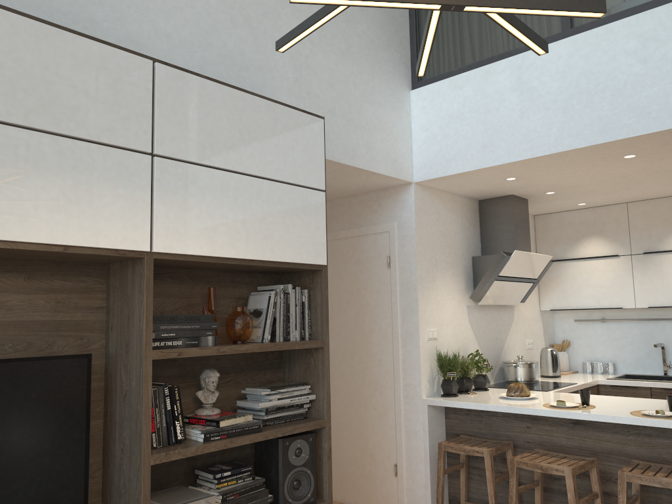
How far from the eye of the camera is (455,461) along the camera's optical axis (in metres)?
4.13

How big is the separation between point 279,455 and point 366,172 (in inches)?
78.0

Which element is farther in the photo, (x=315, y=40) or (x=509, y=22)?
(x=315, y=40)

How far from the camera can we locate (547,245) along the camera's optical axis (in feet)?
18.7

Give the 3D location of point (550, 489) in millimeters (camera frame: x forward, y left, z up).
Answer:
(3667, -1350, -1495)

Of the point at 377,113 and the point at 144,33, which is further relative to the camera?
the point at 377,113

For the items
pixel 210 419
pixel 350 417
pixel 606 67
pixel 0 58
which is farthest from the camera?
pixel 350 417

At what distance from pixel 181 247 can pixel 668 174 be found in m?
3.59

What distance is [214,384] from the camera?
2648 millimetres

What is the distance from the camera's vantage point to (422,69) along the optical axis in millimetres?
1581

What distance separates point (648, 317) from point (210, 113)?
15.0 ft

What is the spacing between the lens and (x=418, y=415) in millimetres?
4106

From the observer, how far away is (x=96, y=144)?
2139mm

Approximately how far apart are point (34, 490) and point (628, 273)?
191 inches

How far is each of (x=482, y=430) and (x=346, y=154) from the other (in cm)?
209

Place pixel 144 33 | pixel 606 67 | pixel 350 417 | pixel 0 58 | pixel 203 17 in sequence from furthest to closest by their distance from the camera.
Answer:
pixel 350 417, pixel 606 67, pixel 203 17, pixel 144 33, pixel 0 58

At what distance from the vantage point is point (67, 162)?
2.05 m

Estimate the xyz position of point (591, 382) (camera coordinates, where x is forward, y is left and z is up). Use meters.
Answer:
(4.89, -2.15, -1.09)

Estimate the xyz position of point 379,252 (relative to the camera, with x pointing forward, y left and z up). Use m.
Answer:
(4.44, -0.33, -0.01)

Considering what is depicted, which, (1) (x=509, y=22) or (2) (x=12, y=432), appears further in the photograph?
(2) (x=12, y=432)

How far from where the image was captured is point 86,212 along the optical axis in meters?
2.08

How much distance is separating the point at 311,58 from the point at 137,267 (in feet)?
6.21

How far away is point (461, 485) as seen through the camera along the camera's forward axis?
4.00 metres
